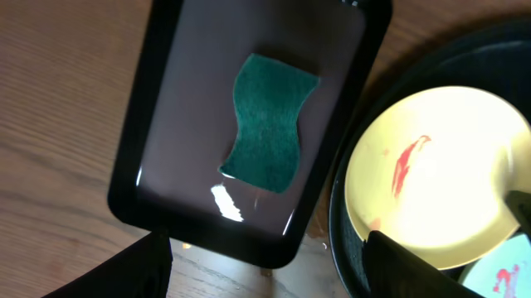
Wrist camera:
Prompt: If you cut the picture in two and binned the half with the part of the maroon tray located at x=178, y=141, which half, right or left, did you bin?
Response: Left

Prompt: If the camera had to face the maroon tray located at x=178, y=141 squarely, which way would it rotate, left or right?
Response: Left

